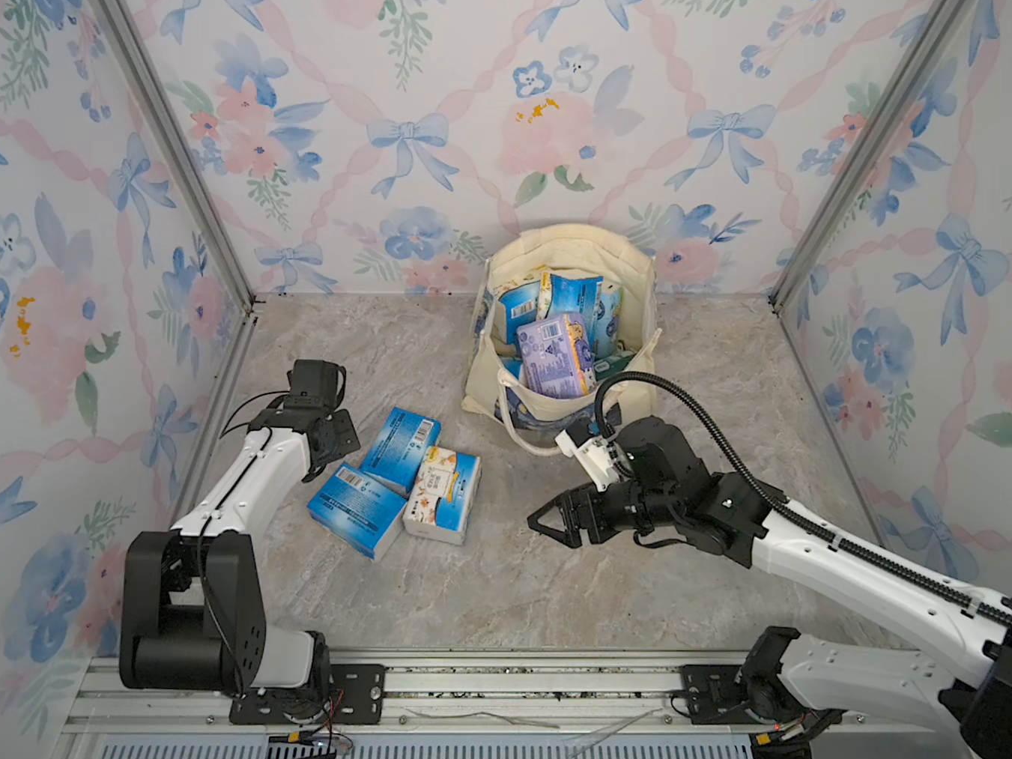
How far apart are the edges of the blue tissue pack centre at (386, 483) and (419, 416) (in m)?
0.125
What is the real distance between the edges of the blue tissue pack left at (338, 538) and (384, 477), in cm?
11.1
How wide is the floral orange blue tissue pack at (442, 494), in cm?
9.9
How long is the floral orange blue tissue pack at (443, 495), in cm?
13.9
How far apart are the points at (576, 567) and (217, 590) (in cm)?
58.2
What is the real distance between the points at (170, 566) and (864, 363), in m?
1.107
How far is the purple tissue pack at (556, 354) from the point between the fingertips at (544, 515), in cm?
23.7
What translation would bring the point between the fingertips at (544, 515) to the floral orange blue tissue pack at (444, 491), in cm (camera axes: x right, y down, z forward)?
-14.2, -0.3, 12.3
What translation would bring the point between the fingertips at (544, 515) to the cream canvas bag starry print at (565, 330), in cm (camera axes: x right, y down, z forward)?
4.2, -25.1, 8.3
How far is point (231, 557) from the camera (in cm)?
43.7
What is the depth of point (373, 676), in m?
0.772
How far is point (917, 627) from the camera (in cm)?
45.0
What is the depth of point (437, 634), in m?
0.812
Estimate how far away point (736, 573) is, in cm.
86.8
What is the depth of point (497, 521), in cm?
91.9
